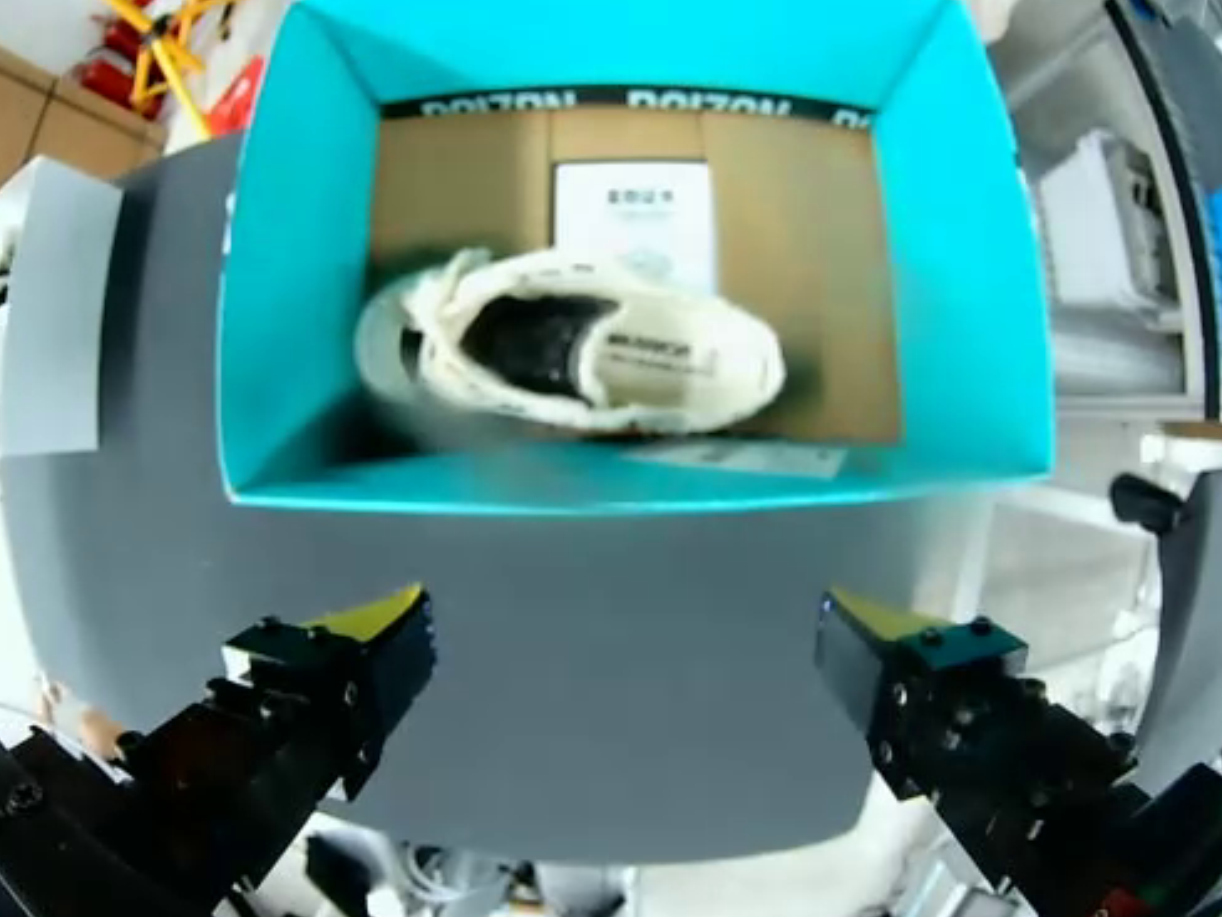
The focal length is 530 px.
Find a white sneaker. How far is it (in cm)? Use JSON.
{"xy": [547, 336], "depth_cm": 27.2}
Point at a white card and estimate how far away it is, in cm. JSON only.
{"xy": [637, 212], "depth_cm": 34.5}
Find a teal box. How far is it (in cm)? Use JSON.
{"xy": [371, 43], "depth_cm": 24.7}
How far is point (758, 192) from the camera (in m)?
0.343
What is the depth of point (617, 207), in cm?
34.5
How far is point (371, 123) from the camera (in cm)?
31.9
